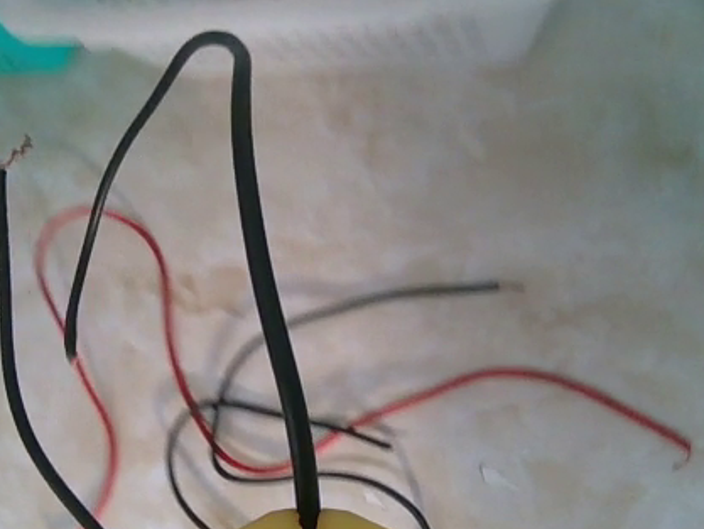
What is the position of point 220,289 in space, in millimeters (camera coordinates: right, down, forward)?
(-67, 13, 335)

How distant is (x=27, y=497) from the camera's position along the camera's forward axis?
1.097 ft

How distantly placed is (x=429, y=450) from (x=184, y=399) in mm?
123

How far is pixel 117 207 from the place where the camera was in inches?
14.52

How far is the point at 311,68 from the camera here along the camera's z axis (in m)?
0.349

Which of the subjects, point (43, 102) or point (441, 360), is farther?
point (43, 102)

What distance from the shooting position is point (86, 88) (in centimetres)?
40.1

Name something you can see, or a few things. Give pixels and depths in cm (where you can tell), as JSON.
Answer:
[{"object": "white basket", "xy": [318, 22], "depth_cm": 23.3}, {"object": "black cable", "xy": [262, 240]}]

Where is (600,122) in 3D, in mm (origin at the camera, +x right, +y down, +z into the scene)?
(108, -62, 302)

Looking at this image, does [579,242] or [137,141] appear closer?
[579,242]

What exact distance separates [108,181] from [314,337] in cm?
15.8

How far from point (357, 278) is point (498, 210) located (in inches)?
2.79

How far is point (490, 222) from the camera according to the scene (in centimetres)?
30.3

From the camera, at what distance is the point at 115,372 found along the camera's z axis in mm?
339

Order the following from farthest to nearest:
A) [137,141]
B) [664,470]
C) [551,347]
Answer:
[137,141]
[551,347]
[664,470]

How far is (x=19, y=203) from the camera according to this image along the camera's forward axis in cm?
39.2

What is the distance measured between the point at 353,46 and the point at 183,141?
120 millimetres

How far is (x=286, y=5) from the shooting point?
0.237m
